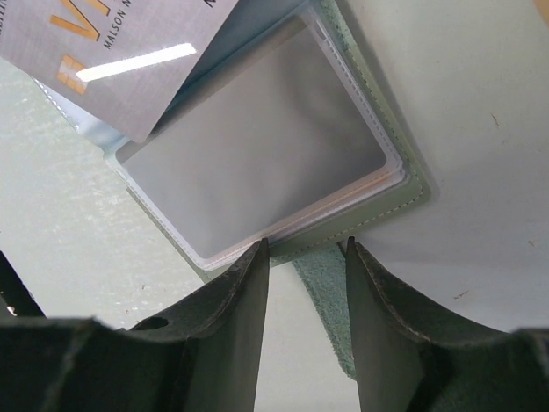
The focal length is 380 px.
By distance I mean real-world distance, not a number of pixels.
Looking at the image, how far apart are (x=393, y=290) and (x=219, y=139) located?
0.251 ft

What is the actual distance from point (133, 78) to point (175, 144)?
0.090 feet

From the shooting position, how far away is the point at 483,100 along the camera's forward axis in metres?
0.114

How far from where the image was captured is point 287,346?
0.180m

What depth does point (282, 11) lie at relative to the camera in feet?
0.365

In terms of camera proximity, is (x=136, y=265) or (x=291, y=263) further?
(x=136, y=265)

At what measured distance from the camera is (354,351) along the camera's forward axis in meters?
0.118

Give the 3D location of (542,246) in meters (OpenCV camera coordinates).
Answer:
(0.097, 0.015, 0.128)

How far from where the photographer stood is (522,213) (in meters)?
0.125

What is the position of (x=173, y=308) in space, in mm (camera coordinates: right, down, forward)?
(-22, 23, 85)

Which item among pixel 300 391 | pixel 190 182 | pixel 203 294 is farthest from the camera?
pixel 300 391

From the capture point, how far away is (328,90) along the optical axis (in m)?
0.116

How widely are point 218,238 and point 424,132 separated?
86mm

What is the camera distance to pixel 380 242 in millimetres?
144

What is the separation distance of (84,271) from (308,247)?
0.115 metres

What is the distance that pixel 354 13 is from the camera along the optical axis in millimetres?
113

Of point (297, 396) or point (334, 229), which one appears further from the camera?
point (297, 396)

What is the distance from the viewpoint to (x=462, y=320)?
73 mm

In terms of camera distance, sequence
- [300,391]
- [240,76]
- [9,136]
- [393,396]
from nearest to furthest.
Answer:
1. [393,396]
2. [240,76]
3. [9,136]
4. [300,391]

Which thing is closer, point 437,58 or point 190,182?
point 437,58

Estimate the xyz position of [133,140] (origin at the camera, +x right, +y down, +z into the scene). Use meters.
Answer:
(-0.048, -0.022, 0.135)

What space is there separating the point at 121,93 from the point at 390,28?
8.5cm

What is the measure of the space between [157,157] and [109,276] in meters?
0.078
